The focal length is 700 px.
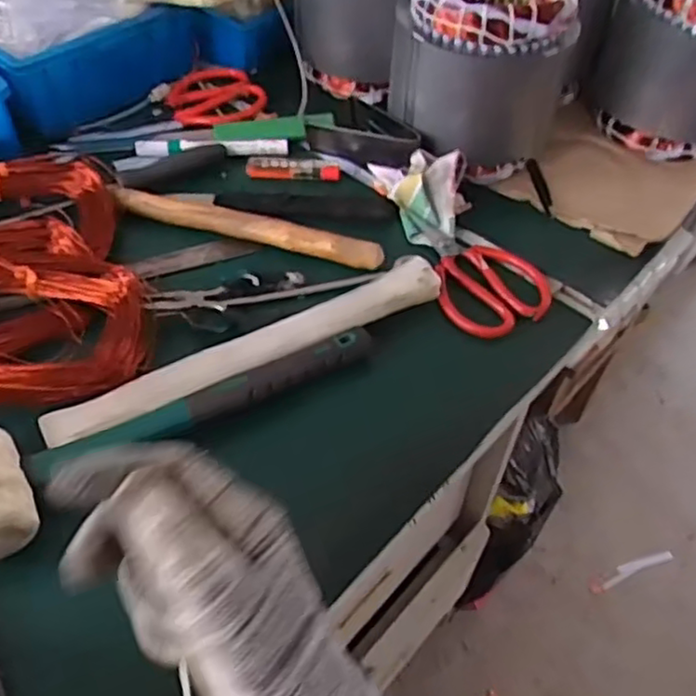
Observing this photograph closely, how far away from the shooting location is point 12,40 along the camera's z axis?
24.72 inches

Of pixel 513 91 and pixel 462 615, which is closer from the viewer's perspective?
pixel 513 91

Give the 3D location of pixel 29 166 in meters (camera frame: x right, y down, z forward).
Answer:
(-0.270, -0.154, 0.600)

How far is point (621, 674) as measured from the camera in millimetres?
1112

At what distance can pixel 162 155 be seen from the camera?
65.7cm

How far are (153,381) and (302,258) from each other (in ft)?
0.540

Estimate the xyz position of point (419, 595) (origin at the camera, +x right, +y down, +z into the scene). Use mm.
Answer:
(80, 276, 779)

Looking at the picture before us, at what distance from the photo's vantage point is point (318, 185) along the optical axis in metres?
0.642

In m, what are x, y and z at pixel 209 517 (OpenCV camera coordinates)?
(-0.052, 0.064, 0.265)

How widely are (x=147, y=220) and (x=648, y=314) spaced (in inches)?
39.64

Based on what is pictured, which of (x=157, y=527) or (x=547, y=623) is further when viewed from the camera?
(x=547, y=623)

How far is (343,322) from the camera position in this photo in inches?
20.05

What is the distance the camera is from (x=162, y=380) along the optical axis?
48.5cm

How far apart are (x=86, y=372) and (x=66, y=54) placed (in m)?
0.324

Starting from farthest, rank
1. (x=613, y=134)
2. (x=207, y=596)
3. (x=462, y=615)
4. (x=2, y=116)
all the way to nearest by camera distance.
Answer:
(x=462, y=615)
(x=613, y=134)
(x=2, y=116)
(x=207, y=596)

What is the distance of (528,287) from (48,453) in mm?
372

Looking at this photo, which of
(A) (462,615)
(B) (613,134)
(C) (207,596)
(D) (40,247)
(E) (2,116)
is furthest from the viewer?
(A) (462,615)

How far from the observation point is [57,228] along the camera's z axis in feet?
1.798

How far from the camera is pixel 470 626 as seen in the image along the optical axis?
1.115m

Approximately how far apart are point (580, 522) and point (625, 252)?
792 mm

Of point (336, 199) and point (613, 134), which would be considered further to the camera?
point (613, 134)

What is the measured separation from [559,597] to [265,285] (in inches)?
33.14

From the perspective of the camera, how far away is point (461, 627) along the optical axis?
111.1cm
